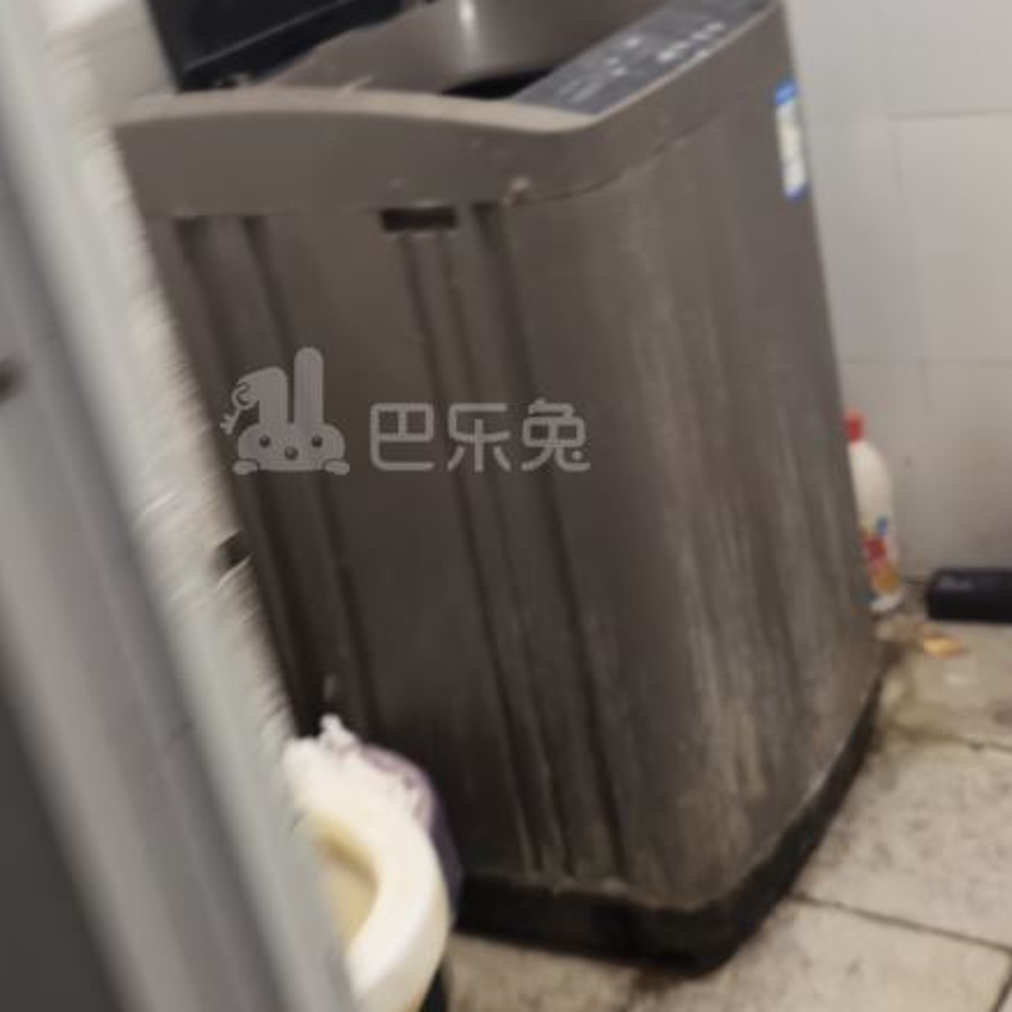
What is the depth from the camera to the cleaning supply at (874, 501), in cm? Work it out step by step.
Edge pixels: (860, 415), (889, 614)
Real size across the view ≈ 25.2 cm
Size in pixels = sqrt((889 - 860)^2 + (614 - 415)^2) = 201 px
Focal length ≈ 1710 px
Depth = focal length * real size / size in pixels = 1710 * 25.2 / 201 = 214.4 cm
